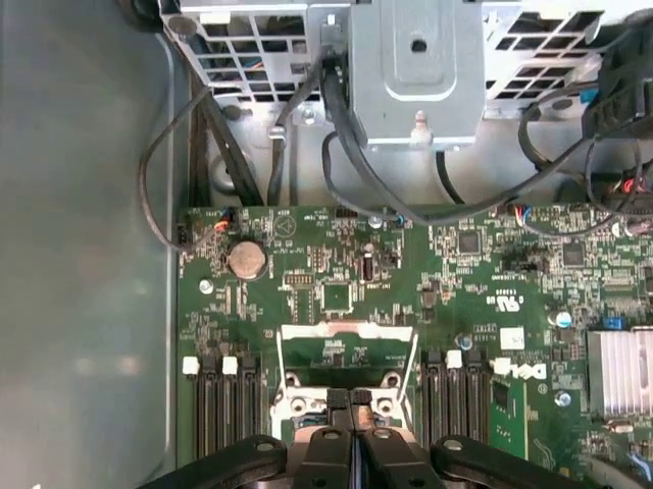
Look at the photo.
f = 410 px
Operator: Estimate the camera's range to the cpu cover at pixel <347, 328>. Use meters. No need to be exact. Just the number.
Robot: 0.22
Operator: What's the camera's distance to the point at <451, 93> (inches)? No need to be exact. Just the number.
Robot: 6
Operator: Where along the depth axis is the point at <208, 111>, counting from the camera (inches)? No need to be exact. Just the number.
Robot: 9
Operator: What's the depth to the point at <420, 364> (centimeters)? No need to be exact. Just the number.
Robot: 22
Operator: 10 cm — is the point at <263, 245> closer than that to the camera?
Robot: No.
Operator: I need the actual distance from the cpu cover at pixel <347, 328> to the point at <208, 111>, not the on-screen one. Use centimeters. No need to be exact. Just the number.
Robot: 15
